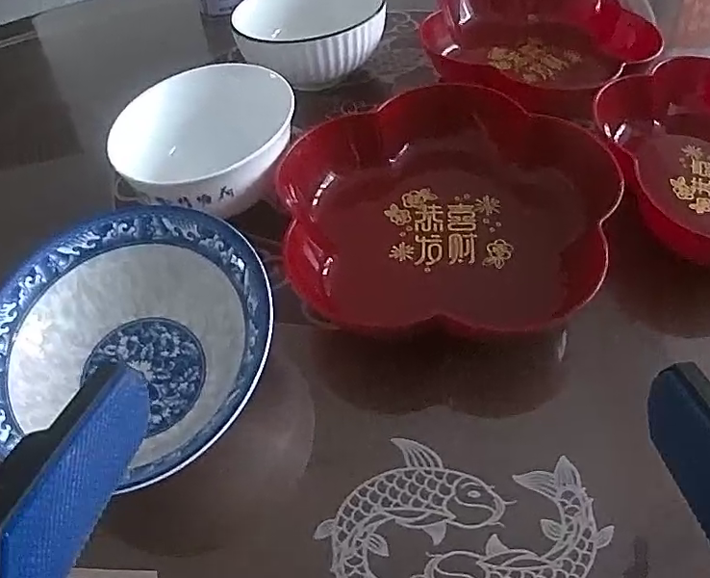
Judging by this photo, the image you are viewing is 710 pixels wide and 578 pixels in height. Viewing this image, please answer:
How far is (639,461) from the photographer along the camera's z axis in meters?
0.233

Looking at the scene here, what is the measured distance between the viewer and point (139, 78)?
0.476 metres

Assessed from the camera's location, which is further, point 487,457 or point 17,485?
point 487,457

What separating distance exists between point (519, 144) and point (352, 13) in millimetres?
185

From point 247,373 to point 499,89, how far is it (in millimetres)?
244

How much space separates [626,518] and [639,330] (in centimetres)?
9.8

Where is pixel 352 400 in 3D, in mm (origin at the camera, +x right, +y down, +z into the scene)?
(-1, 52, 272)

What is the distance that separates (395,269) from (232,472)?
0.132 metres

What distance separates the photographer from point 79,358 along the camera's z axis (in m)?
0.290

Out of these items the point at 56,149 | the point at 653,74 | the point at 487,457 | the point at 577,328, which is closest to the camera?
the point at 487,457

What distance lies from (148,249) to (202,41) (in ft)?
0.960

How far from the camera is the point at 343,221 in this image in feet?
1.090

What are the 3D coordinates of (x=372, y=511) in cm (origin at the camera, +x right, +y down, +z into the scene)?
(0.6, 9.4, 23.8)

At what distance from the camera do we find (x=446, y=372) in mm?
275

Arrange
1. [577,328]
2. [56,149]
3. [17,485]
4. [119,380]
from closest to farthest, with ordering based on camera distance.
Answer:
[17,485], [119,380], [577,328], [56,149]

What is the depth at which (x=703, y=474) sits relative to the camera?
0.084 m

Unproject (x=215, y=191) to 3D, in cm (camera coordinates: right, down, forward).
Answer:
(-7.5, -5.0, 30.6)

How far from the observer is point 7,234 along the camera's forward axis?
36.8 cm

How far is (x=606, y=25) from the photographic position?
413 mm

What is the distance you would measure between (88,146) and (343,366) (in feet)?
0.930

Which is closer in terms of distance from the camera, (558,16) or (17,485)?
(17,485)

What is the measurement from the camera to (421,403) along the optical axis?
0.267 meters

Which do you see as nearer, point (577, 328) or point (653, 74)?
point (577, 328)
